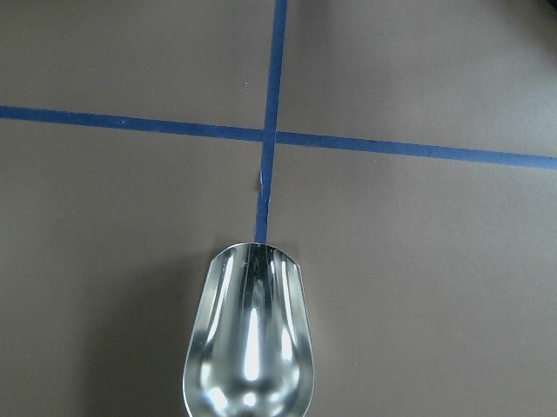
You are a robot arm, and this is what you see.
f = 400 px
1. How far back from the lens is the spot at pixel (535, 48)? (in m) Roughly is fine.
~0.34 meters.
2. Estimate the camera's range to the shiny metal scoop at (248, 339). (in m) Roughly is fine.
~0.31 meters.
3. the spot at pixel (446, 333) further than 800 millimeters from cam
No.
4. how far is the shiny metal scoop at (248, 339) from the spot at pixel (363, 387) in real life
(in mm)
~112 millimeters.
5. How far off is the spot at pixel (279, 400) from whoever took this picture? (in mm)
~305 millimeters.
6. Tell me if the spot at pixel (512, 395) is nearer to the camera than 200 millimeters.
No.
